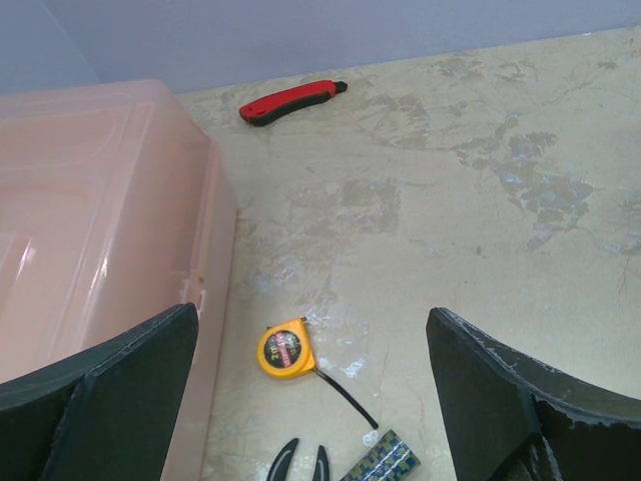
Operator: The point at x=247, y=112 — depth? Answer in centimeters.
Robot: 62.5 cm or so.
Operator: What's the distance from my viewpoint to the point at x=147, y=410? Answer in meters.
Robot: About 0.108 m from the camera.
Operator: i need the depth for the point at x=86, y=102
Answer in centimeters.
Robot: The camera is 38.8 cm from the point at x=86, y=102.
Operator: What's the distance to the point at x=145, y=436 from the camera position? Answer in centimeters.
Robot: The camera is 10.8 cm from the point at x=145, y=436.
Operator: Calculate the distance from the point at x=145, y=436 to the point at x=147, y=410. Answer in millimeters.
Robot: I get 6 mm.
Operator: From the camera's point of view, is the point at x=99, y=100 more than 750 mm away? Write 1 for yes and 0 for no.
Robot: 0
